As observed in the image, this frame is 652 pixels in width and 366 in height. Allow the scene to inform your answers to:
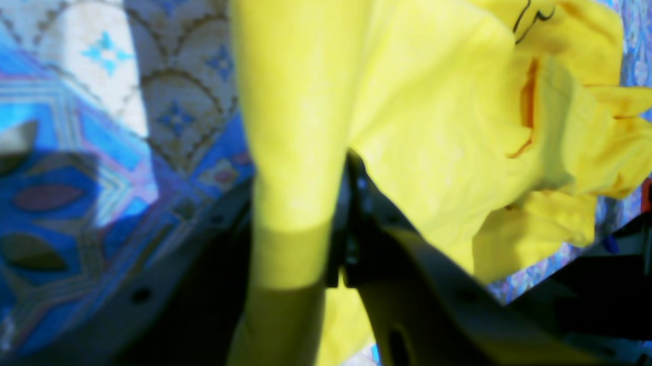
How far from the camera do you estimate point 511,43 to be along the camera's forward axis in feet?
0.66

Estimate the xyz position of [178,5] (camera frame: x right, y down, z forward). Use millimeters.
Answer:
(-53, -63, 117)

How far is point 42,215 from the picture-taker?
0.332 ft

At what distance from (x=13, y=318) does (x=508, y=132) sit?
25.6cm

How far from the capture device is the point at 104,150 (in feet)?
0.36

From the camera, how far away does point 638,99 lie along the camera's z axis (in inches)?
11.85

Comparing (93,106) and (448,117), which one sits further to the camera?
(448,117)

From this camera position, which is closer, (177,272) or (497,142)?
(177,272)

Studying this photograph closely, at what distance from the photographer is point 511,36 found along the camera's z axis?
201 millimetres

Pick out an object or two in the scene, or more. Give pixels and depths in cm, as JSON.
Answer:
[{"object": "T-shirt", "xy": [435, 120], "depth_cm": 18.0}]

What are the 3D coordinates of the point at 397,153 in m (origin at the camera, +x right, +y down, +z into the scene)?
(0.036, -0.015, 0.168)

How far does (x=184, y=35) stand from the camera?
0.12m

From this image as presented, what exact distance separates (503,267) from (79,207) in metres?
0.25

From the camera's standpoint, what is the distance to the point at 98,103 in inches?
4.20

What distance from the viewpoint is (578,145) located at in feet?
0.88

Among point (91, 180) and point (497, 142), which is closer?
point (91, 180)

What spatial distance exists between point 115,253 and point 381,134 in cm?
12.2

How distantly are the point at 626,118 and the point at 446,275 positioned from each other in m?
0.35
